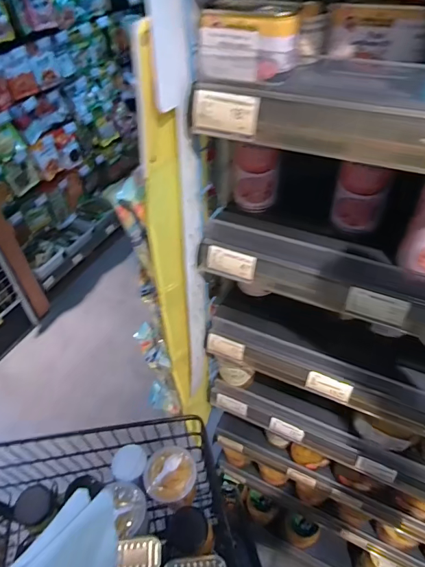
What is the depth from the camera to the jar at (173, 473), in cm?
73.2
